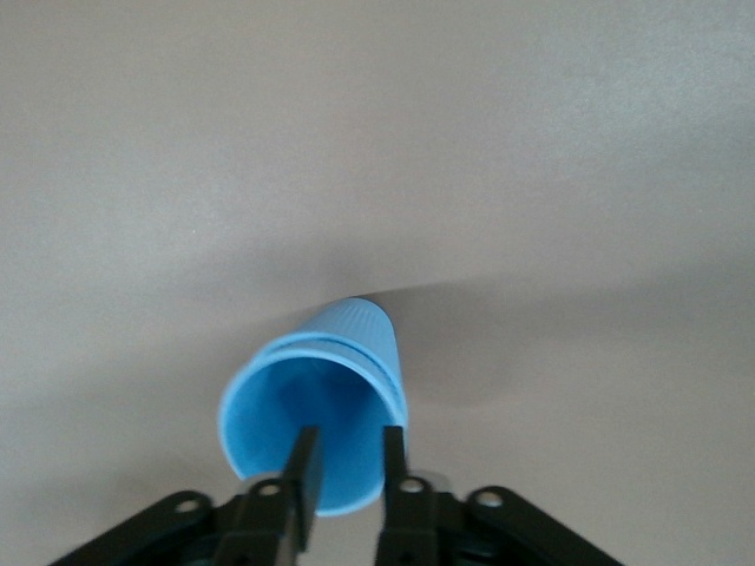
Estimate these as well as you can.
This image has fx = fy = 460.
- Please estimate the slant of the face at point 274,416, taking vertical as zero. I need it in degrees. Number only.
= 6
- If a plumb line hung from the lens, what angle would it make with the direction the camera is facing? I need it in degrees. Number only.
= 16
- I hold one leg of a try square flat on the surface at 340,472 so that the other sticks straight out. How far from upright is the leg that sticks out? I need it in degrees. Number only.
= 84
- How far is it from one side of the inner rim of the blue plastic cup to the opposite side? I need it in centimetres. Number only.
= 6.1
